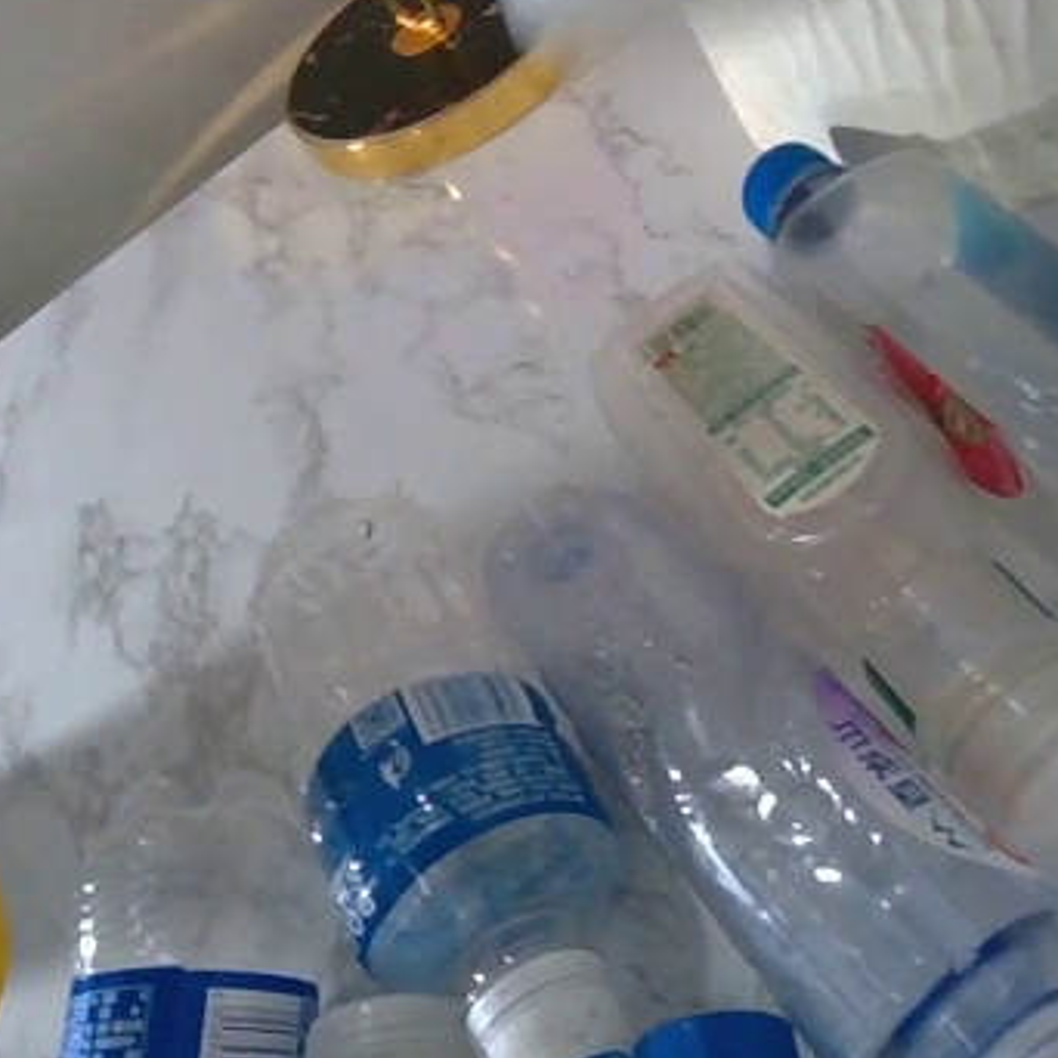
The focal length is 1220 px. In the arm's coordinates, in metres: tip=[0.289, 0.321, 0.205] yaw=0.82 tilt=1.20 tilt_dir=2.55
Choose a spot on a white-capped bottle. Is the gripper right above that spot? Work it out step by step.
White-capped bottle: at (812, 477)
Spot straight below the gripper: below the picture
Gap right in the picture: about -0.002 m
Gap up in the picture: about 0.139 m
Picture right, in the arm's axes = (cos(yaw), sin(yaw)) = (cos(0.82), sin(0.82)) = (0.682, 0.731)
Picture up, in the arm's axes = (-sin(yaw), cos(yaw)) = (-0.731, 0.682)
Move = gap right * picture right + gap up * picture up = -0.002 * (0.682, 0.731) + 0.139 * (-0.731, 0.682) = (-0.103, 0.093) m
New position = tip + move = (0.289, 0.321) + (-0.103, 0.093) = (0.186, 0.414) m
Distance to move = sqrt((-0.103)^2 + 0.093^2) = 0.139 m
Lined up (within 0.02 m)? 0.139 >= 0.02, so no
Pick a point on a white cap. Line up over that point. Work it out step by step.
White cap: at (549, 1028)
Spot straight below the gripper: below the picture
Gap right in the picture: about -0.071 m
Gap up in the picture: about 0.036 m
Picture right, in the arm's axes = (cos(yaw), sin(yaw)) = (cos(0.82), sin(0.82)) = (0.682, 0.731)
Picture up, in the arm's axes = (-sin(yaw), cos(yaw)) = (-0.731, 0.682)
Move = gap right * picture right + gap up * picture up = -0.071 * (0.682, 0.731) + 0.036 * (-0.731, 0.682) = (-0.075, -0.027) m
New position = tip + move = (0.289, 0.321) + (-0.075, -0.027) = (0.214, 0.294) m
Distance to move = sqrt((-0.075)^2 + (-0.027)^2) = 0.080 m
Lined up before the move (within 0.02 m)? 0.080 >= 0.02, so no
